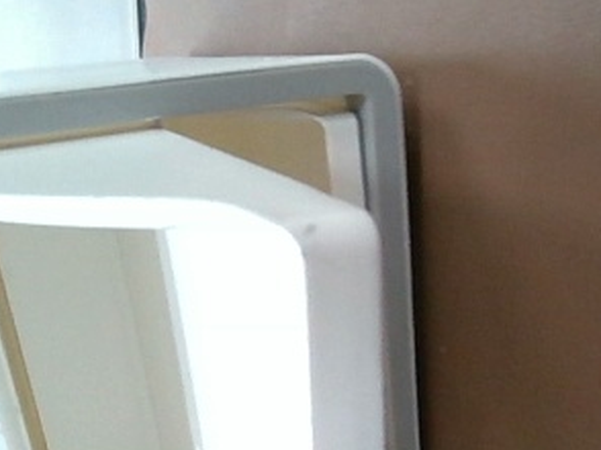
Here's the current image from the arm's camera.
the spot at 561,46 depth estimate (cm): 20.7
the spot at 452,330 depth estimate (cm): 28.1
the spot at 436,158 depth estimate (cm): 27.7
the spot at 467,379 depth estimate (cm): 27.5
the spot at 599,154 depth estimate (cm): 19.7
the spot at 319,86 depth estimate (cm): 27.2
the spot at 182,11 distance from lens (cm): 58.6
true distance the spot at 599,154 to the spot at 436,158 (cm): 8.5
